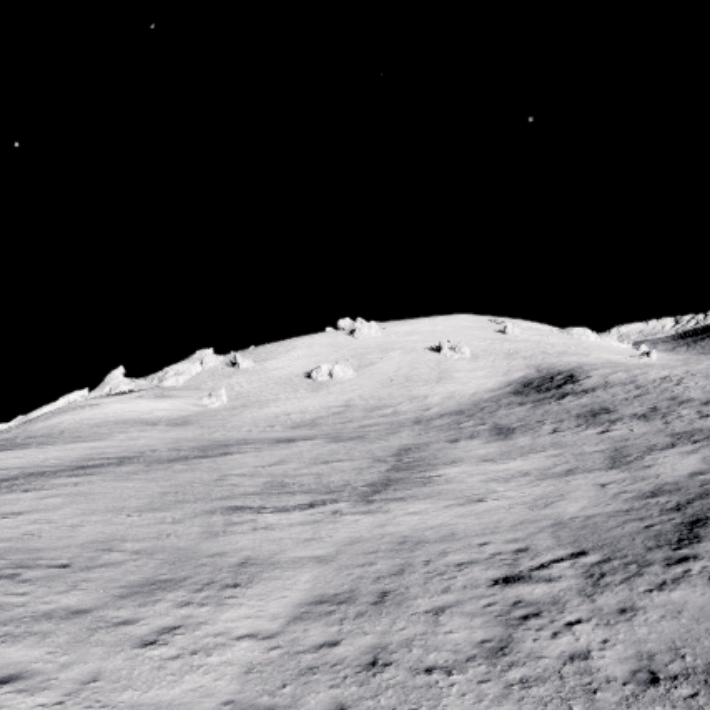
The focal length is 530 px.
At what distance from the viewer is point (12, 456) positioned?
35901mm

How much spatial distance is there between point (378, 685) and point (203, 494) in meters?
15.0

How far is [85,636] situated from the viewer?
948 centimetres

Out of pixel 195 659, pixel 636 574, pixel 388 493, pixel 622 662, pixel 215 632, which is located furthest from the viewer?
pixel 388 493

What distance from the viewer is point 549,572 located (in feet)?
39.5

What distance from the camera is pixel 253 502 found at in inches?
784

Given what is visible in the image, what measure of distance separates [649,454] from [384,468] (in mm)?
11779

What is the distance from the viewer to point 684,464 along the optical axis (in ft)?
69.3

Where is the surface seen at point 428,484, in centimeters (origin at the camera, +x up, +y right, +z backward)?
(-564, 301, -2236)

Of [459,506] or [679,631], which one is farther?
[459,506]

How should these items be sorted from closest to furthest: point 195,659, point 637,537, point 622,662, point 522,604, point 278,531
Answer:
point 622,662, point 195,659, point 522,604, point 637,537, point 278,531

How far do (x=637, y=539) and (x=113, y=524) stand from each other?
1546 centimetres

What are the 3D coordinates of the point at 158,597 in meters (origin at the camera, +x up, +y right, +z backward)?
(-5.48, -4.40, -11.23)

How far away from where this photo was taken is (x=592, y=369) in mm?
70120

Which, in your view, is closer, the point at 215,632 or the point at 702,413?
the point at 215,632

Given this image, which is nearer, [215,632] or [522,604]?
[215,632]

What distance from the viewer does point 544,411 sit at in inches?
1782

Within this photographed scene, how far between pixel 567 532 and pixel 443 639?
23.0 feet

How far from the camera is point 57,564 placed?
43.0 feet

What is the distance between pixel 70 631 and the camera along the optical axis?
965 centimetres

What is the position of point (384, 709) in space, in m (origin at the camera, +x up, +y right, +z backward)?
(-5.08, 0.41, -7.26)

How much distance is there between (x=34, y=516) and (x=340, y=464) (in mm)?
14983

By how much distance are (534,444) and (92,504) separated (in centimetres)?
2273
